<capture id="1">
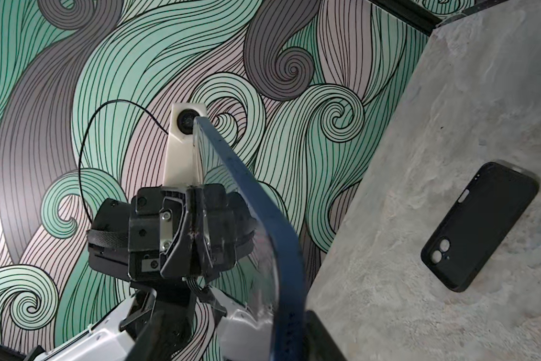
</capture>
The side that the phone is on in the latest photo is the right.
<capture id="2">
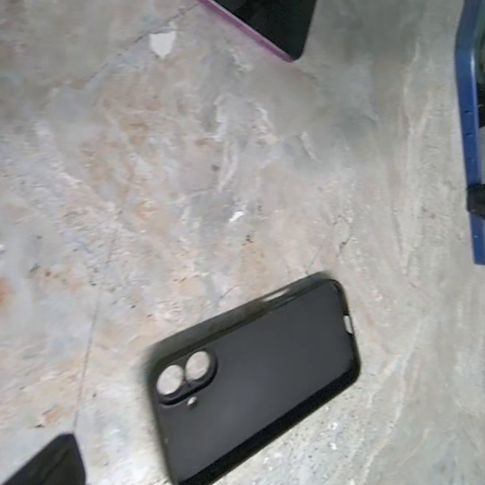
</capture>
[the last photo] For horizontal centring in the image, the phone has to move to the left.
